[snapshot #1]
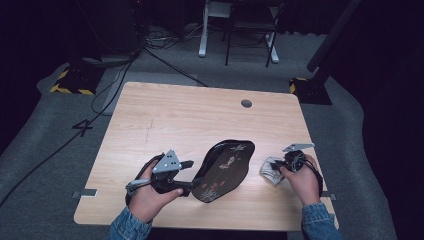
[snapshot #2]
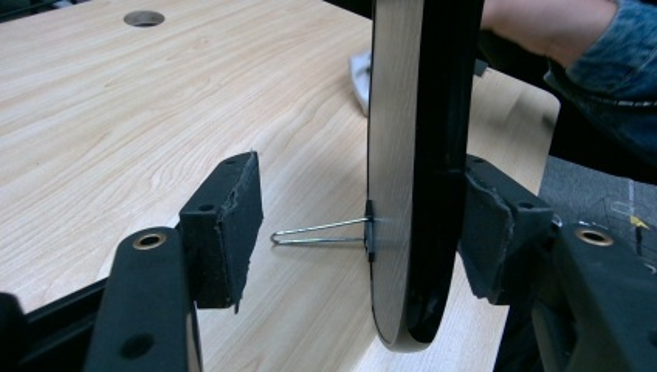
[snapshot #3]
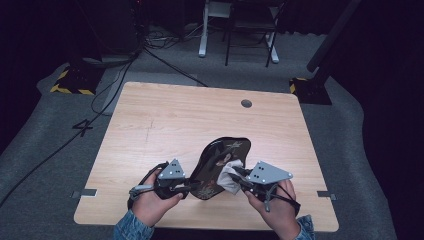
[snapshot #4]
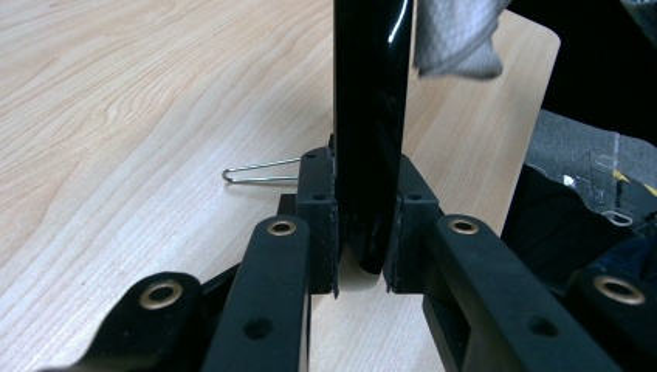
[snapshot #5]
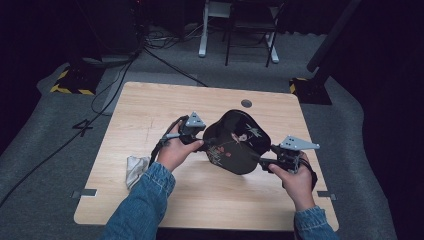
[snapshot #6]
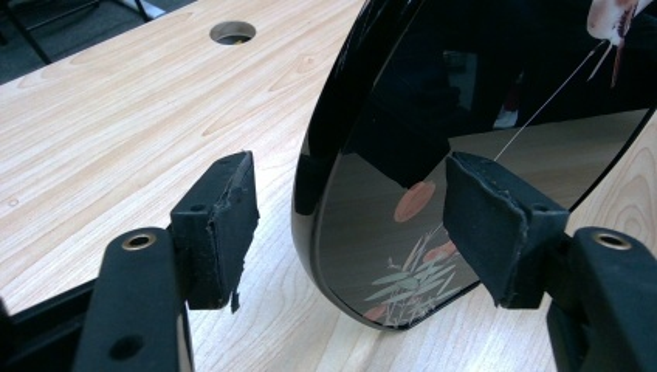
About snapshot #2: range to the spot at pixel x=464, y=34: 68 mm
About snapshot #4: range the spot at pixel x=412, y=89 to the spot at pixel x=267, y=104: 137 mm
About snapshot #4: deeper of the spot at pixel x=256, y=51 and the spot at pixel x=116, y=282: The spot at pixel x=256, y=51
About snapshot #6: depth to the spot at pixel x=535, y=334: 191 mm
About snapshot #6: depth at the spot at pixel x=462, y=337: 188 mm
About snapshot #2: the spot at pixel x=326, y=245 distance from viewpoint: 253 mm
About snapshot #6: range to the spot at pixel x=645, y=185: 262 mm
